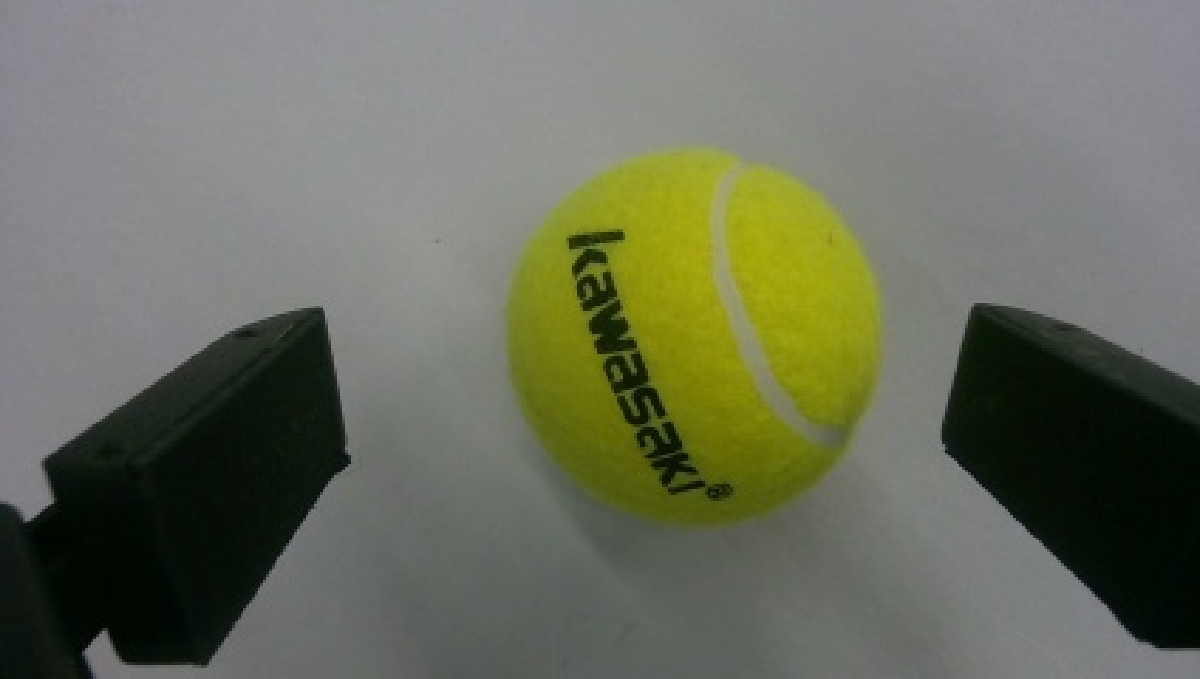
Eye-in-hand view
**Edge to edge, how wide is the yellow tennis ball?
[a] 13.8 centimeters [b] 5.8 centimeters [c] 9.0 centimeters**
b

